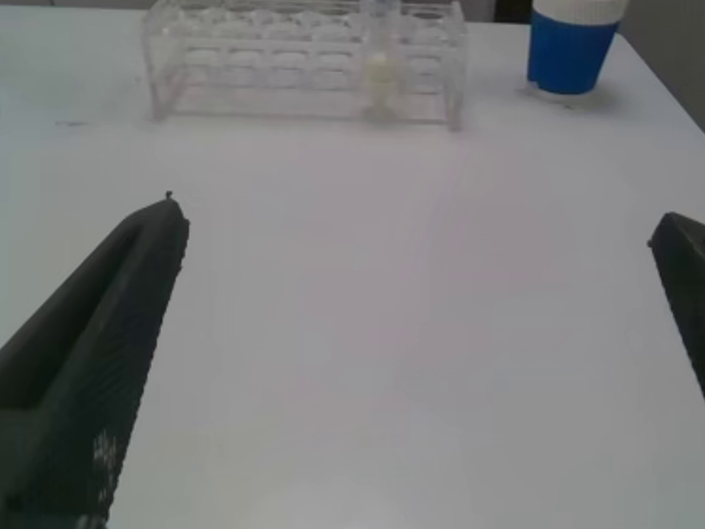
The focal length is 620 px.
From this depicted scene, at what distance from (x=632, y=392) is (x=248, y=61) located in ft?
1.192

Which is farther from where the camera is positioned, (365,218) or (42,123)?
(42,123)

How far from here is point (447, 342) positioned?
313 millimetres

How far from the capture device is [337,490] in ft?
0.836

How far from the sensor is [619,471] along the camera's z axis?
0.261m

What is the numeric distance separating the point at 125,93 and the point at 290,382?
33.7cm

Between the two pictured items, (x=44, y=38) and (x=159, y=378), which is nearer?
(x=159, y=378)

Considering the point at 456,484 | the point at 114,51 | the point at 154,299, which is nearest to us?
the point at 154,299

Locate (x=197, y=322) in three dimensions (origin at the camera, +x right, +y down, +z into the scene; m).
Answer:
(-0.080, 0.030, 0.322)

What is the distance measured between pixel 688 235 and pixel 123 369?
9.7cm

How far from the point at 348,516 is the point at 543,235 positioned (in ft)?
0.705

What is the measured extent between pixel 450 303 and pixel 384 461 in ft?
0.337

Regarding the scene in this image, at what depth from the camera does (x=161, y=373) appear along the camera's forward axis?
0.978 feet

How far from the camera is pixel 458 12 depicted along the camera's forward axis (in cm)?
48.0

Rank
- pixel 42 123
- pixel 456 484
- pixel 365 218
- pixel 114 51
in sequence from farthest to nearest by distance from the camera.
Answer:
pixel 114 51, pixel 42 123, pixel 365 218, pixel 456 484

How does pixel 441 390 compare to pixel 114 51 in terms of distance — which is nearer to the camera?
pixel 441 390

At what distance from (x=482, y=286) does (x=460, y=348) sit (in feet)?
0.160

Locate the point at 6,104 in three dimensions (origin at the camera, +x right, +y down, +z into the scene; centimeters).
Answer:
(-27.9, -12.9, 49.7)

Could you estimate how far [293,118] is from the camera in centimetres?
48.1

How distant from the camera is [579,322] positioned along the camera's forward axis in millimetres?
324

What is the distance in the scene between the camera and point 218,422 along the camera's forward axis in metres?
0.278

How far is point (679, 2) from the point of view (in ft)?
4.683

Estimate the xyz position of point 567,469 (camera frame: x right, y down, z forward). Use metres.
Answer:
(0.093, 0.088, 0.261)
